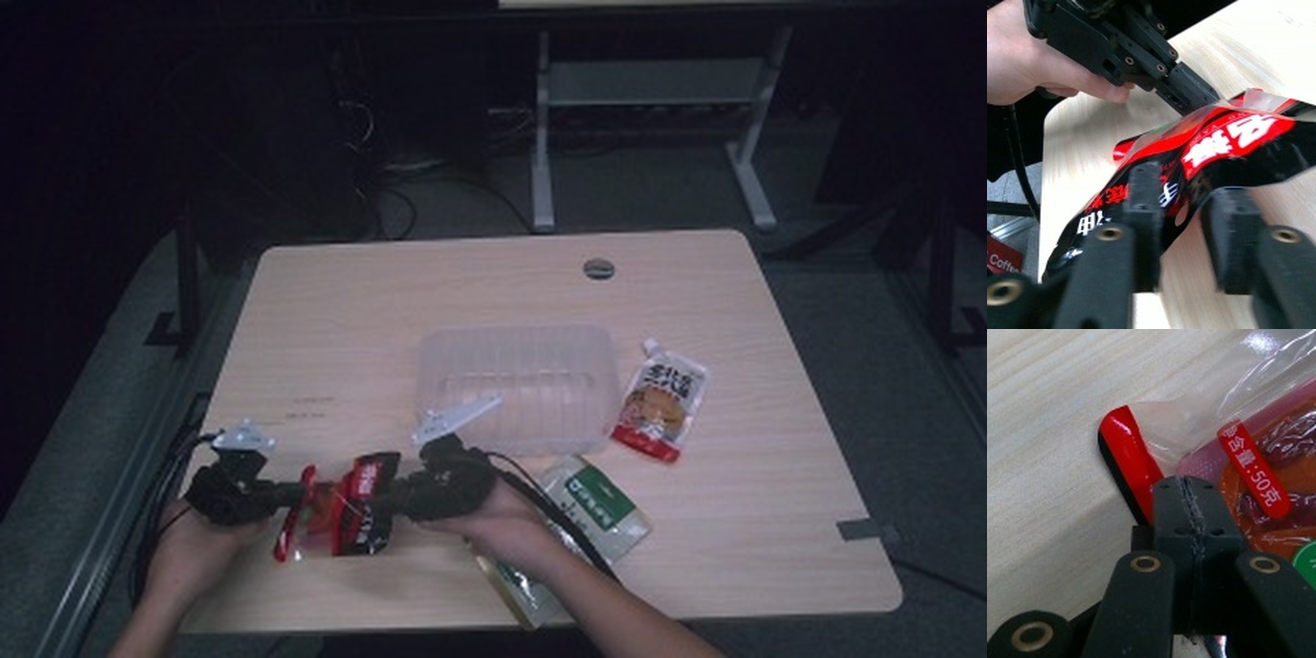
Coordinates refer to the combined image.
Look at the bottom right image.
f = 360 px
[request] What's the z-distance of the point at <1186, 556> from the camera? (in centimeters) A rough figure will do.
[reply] ~8 cm.
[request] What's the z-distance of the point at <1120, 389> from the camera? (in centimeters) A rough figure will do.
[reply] ~13 cm.
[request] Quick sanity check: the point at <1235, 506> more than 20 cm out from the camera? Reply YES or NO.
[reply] NO.
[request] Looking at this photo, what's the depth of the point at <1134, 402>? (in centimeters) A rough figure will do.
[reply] ~12 cm.
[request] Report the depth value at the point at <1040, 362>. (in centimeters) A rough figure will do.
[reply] ~12 cm.
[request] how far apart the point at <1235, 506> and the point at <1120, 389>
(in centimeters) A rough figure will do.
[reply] ~6 cm.
